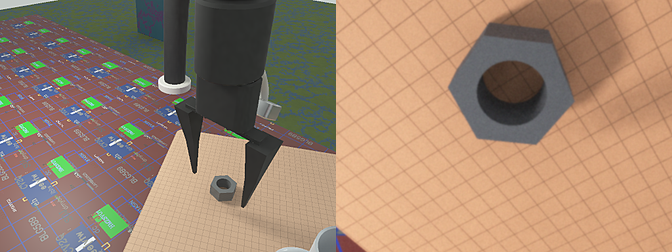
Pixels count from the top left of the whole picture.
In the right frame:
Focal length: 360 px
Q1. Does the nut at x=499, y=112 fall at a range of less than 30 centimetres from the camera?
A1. yes

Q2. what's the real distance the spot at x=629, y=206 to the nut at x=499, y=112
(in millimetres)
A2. 84 millimetres

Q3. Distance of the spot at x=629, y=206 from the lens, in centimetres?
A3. 17.2 centimetres

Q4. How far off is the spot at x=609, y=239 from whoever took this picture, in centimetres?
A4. 18.3 centimetres

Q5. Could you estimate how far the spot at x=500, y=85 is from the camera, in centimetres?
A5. 14.7 centimetres

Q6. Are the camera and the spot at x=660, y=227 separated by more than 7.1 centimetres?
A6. yes

